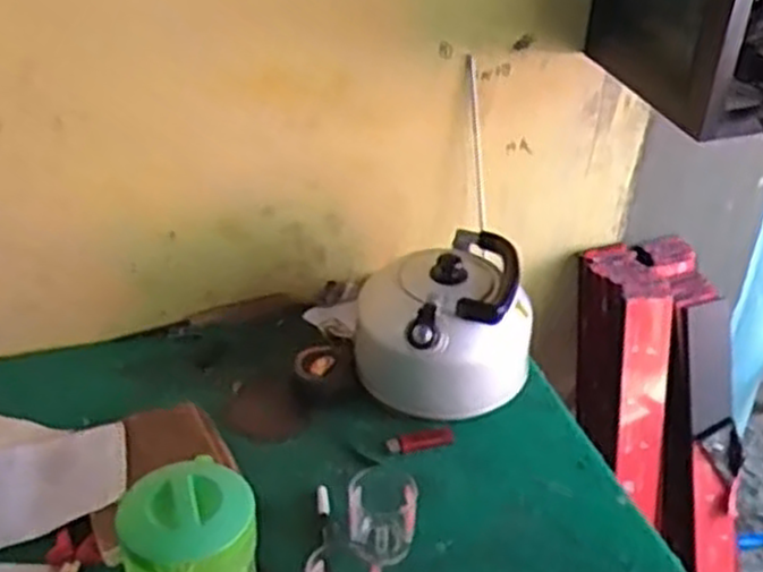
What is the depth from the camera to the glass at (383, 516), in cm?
91.9
